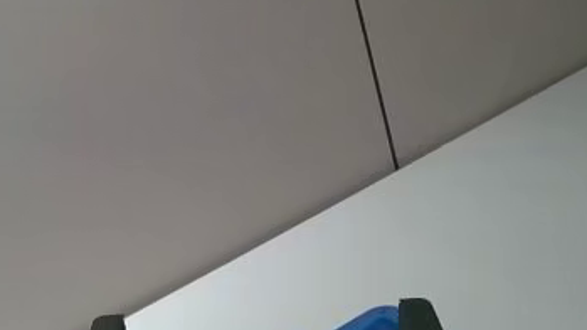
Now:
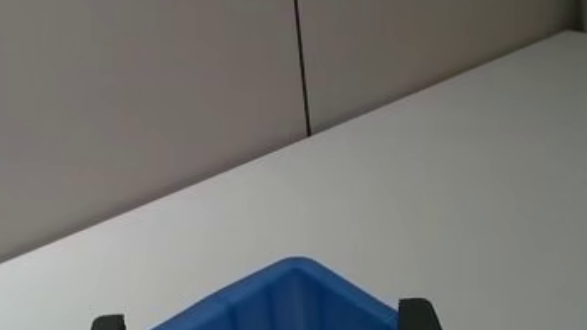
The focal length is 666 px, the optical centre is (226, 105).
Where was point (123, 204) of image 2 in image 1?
[222, 255]
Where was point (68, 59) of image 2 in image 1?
[155, 126]
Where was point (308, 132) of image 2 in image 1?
[395, 165]
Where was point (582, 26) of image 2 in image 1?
out of view
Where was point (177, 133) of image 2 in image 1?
[266, 182]
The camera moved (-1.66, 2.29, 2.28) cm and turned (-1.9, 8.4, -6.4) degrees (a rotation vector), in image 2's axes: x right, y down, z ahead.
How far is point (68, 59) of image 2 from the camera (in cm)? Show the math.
Match in image 1: (155, 126)
Lens distortion: small
Corrected for the turn = (155, 126) rotated by (1.9, -8.4, 6.4) degrees = (53, 90)
Parallax in y = 90 − 59 = 31 px
Pixels from centre = 90 − 105 = -15 px
Depth = (focal length × move down − pixels from centre × move ahead) ÷ parallax = (666 × 2.29 − (-15) × 2.28) ÷ 31 = (1525.14 − (-34.2)) ÷ 31 = 1559.34 ÷ 31 = 50.3 cm
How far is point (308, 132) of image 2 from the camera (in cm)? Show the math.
Match in image 1: (395, 165)
Lens distortion: small
Corrected for the turn = (395, 165) rotated by (1.9, -8.4, 6.4) degrees = (288, 154)
Parallax in y = 154 − 132 = 22 px
Pixels from centre = 154 − 105 = 49 px
Depth = (focal length × move down − pixels from centre × move ahead) ÷ parallax = (666 × 2.29 − 49 × 2.28) ÷ 22 = (1525.14 − 111.72) ÷ 22 = 1413.42 ÷ 22 = 64.2 cm
